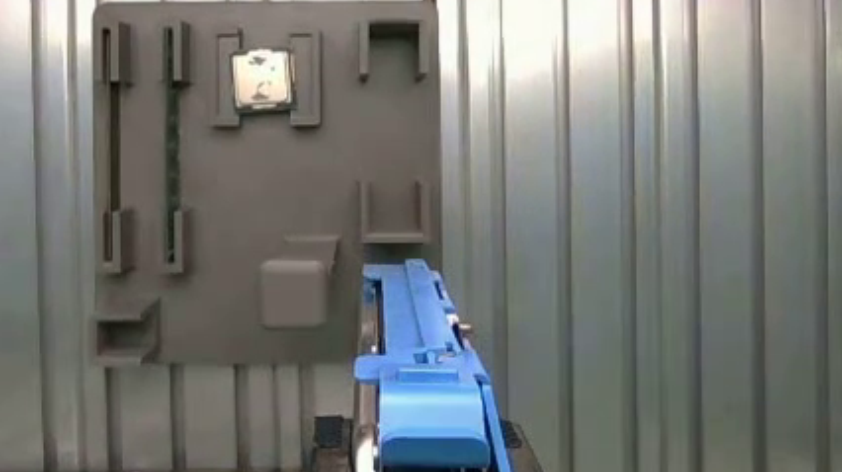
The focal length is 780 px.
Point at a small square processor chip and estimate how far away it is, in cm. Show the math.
Pixel: (263, 79)
Edge pixels: (261, 50), (261, 111)
Span in the image = 111 - 50 = 61 px
Actual span ≈ 3.5 cm
Distance from the camera = focal length * actual span / span in the image = 780 * 3.5 / 61 = 44.8 cm
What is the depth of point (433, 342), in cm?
16.3
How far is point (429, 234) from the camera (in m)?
0.431
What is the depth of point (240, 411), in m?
0.477
